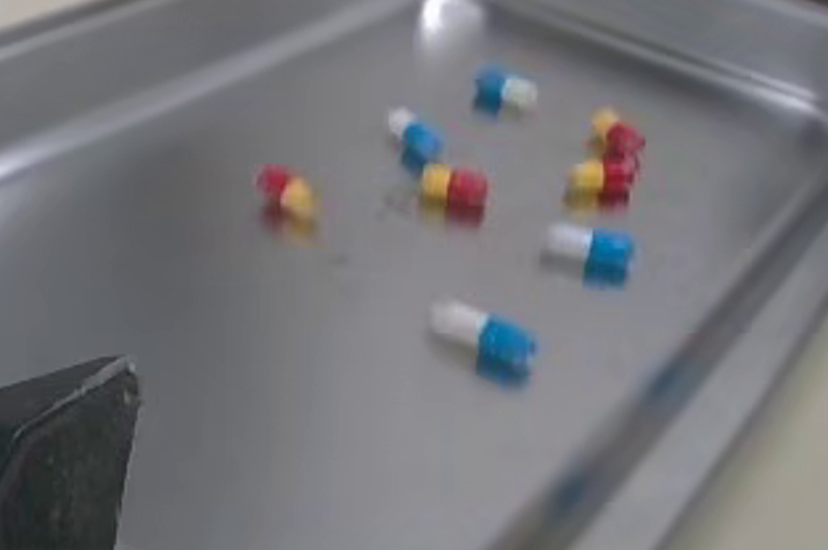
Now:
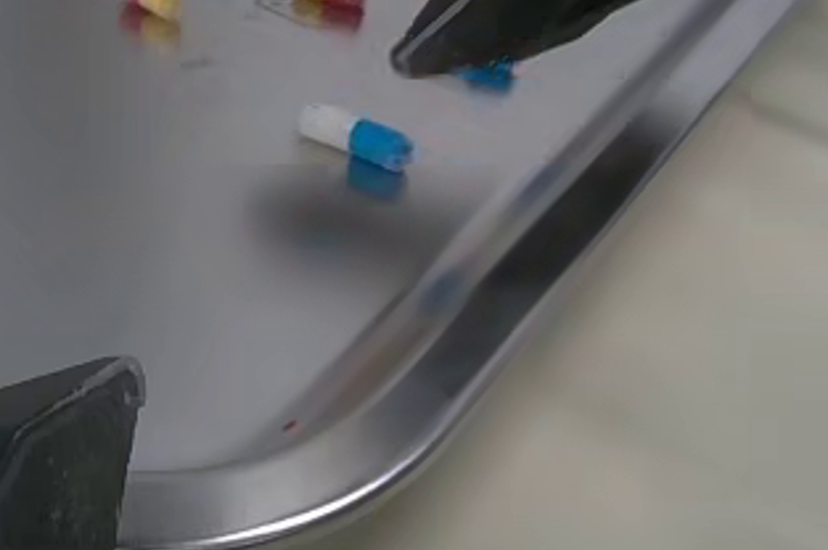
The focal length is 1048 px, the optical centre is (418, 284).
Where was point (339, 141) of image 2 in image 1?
[469, 338]
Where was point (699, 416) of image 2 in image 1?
out of view
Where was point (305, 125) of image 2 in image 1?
[436, 322]
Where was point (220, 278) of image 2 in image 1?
[366, 474]
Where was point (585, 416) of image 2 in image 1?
out of view
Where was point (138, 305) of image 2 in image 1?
[291, 500]
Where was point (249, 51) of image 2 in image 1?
[382, 250]
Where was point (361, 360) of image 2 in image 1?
out of view
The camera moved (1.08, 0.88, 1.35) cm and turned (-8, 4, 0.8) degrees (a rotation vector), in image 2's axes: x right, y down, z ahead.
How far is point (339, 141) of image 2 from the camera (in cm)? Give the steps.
In image 1: (469, 338)
Lens distortion: small
Without the rotation = (469, 338) rotated by (8, -4, -0.8) degrees = (395, 191)
Disparity in x = 395 - 339 = 56 px
Pixels from centre = 395 - 418 = -23 px
Depth = (focal length × move right - pixels from centre × move ahead) / disparity = (1048 × 1.08 - (-23) × 1.35) / 56 = (1131.84 - (-31.05)) / 56 = 1162.89 / 56 = 20.8 cm
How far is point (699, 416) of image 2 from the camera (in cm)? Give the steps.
In image 1: out of view, so can't triangulate
Depth by eye ≈ 17.0 cm
